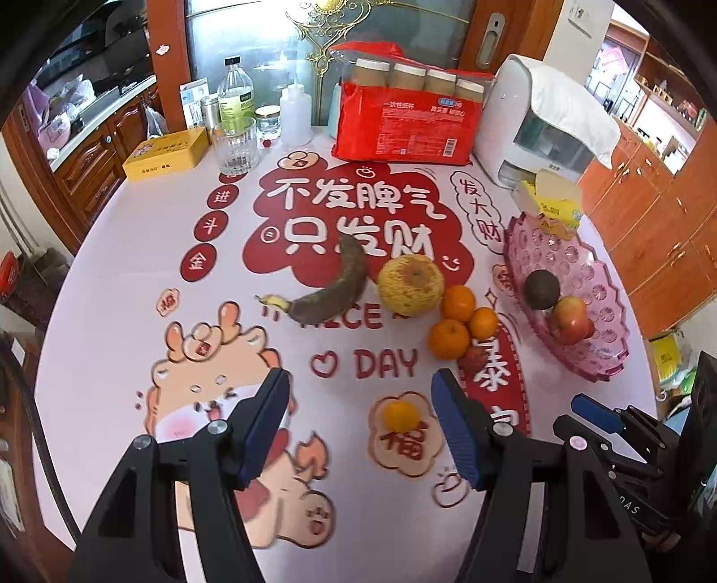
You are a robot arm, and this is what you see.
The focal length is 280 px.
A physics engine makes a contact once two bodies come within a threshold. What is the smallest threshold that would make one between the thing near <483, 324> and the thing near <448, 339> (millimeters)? 15
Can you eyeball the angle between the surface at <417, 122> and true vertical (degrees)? 6
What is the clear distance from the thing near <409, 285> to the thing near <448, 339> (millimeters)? 16
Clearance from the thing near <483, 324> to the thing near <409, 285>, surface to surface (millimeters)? 49
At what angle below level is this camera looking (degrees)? 58
